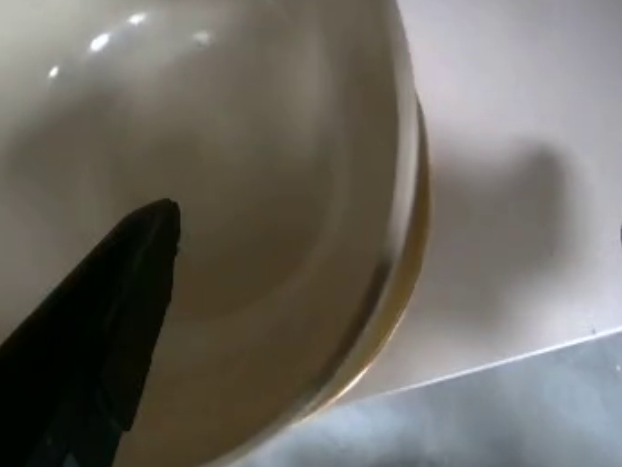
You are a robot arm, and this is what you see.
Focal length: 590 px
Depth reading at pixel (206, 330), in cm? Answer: 17.4
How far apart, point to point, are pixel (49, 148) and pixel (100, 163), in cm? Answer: 1.4
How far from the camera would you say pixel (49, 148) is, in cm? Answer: 17.7
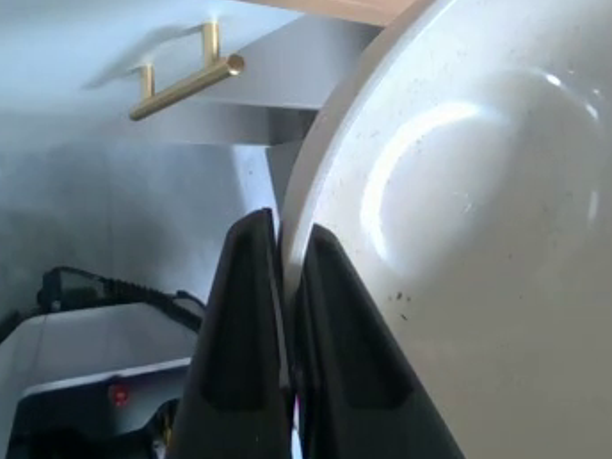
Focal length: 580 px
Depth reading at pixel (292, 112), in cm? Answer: 97.3
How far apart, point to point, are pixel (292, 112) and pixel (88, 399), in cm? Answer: 55.0
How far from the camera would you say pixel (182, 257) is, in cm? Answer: 103.4
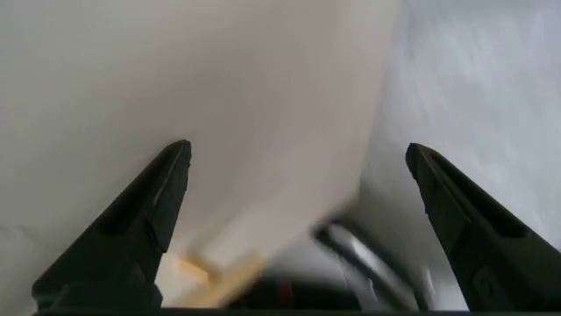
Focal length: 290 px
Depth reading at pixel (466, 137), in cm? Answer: 60.2
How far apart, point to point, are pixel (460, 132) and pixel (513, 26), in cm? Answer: 22.2
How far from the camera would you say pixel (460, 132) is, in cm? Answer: 60.7
